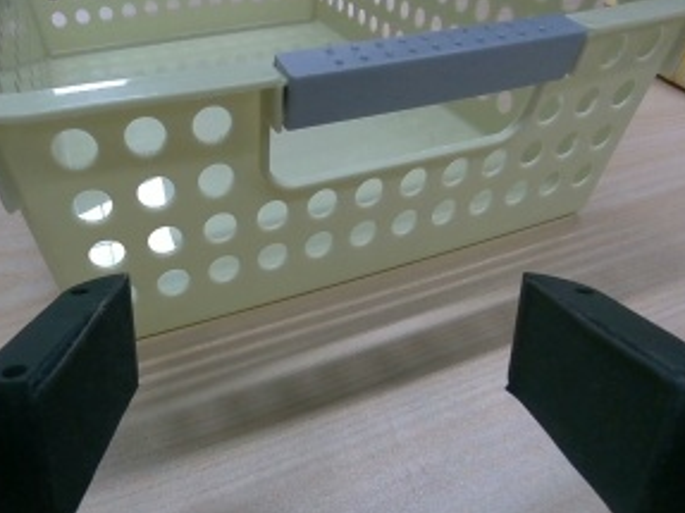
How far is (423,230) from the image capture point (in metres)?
0.176

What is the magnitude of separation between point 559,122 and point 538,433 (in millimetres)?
94

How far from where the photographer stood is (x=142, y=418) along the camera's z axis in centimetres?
13.4

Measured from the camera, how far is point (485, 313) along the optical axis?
17.3 centimetres

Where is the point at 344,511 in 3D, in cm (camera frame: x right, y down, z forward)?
(0.0, 6.0, 12.1)

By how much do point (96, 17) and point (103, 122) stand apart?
0.907ft

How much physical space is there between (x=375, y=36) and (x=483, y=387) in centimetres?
24.2

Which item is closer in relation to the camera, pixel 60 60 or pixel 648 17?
pixel 648 17

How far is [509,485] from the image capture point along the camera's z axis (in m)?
0.129

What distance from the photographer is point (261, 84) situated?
0.336 feet

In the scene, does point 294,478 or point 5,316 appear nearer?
point 294,478

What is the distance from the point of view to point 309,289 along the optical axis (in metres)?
0.171

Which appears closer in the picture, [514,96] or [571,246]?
[571,246]

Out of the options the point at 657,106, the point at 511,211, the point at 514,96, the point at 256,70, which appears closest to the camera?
the point at 256,70

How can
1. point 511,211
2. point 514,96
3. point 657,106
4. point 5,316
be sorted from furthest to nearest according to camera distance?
point 657,106 → point 514,96 → point 511,211 → point 5,316

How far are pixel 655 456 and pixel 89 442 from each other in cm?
7.8

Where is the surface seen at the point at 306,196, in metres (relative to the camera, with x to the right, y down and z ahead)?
(-0.010, -0.016, 0.141)

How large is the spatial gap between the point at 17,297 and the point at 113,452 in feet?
0.239

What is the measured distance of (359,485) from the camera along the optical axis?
4.96 inches

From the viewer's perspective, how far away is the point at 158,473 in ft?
0.403

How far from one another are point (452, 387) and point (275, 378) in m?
0.050

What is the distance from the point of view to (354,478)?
0.127 m

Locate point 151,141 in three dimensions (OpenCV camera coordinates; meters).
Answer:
(-0.044, -0.026, 0.116)
